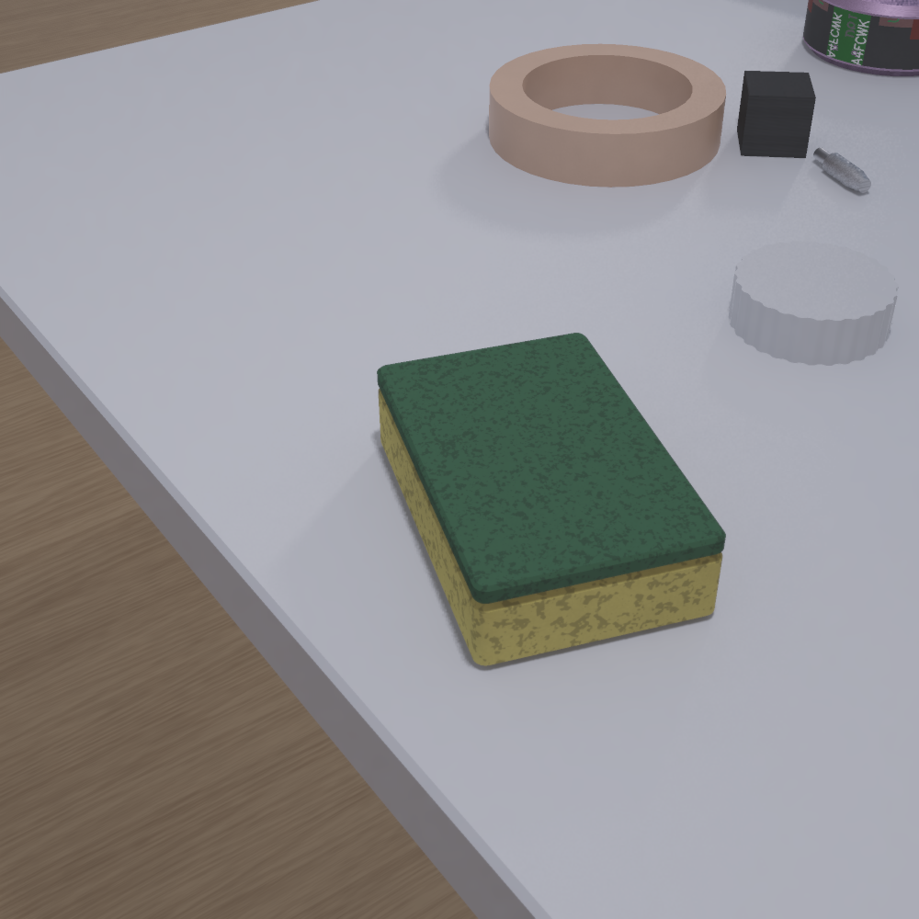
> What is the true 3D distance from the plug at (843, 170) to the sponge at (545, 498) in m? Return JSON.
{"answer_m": 0.282}
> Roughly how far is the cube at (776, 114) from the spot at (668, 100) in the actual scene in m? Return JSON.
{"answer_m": 0.061}
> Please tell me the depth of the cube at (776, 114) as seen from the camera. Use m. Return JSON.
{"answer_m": 0.563}
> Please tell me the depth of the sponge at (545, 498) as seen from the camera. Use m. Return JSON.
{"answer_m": 0.342}
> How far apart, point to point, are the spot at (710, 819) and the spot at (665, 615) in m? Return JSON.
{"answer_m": 0.061}
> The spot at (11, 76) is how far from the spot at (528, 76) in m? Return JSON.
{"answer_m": 0.268}
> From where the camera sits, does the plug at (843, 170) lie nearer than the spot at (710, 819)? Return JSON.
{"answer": false}
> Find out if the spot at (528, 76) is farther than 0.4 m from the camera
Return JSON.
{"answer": true}
